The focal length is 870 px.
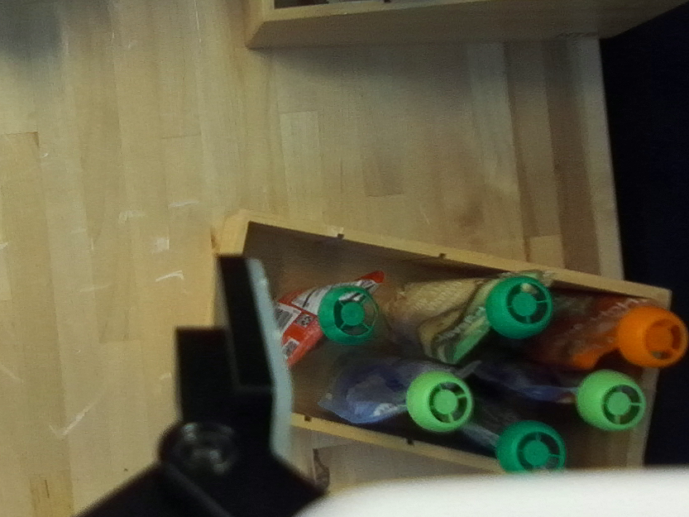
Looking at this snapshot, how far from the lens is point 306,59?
62.4cm

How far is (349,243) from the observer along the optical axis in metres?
0.589

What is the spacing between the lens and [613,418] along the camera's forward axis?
1.646 feet

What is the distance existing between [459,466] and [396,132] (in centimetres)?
23.9

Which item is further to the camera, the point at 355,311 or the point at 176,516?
the point at 355,311

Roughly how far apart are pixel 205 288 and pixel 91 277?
0.261ft

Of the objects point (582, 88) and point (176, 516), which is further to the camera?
point (582, 88)

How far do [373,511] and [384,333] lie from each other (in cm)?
53.3

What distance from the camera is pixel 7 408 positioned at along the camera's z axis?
0.553 m

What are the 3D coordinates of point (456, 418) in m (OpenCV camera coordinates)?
(0.061, 0.091, 0.516)

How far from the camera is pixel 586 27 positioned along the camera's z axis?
0.653 metres

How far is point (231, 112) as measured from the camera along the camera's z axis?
0.606 meters

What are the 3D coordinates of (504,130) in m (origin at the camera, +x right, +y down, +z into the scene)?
(0.111, -0.092, 0.665)

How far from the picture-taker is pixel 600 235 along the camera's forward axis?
684 millimetres

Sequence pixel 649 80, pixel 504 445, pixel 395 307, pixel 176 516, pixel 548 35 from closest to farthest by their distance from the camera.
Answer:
1. pixel 176 516
2. pixel 504 445
3. pixel 395 307
4. pixel 548 35
5. pixel 649 80

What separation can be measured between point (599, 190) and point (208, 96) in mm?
292

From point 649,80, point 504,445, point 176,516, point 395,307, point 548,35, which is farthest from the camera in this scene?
point 649,80

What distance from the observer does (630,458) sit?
632mm

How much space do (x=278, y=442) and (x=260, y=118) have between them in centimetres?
50.7

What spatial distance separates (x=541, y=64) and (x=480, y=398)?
245 mm

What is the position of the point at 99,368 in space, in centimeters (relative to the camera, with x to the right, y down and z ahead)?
(-16.5, 7.5, 57.3)

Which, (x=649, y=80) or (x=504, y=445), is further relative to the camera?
(x=649, y=80)

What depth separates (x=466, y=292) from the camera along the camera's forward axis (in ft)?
1.821
